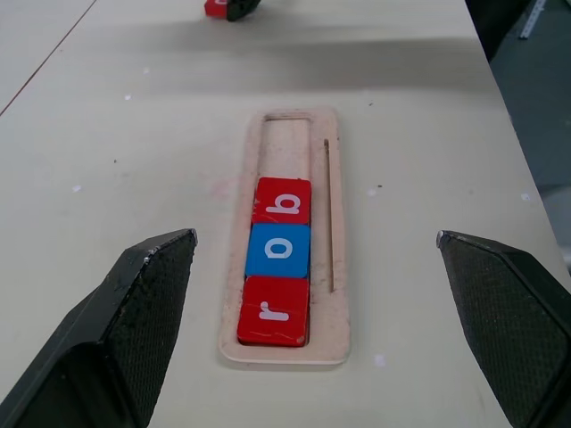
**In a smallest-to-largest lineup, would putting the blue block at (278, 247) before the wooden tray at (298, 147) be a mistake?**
no

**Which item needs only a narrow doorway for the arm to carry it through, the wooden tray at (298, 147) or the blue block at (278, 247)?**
the blue block

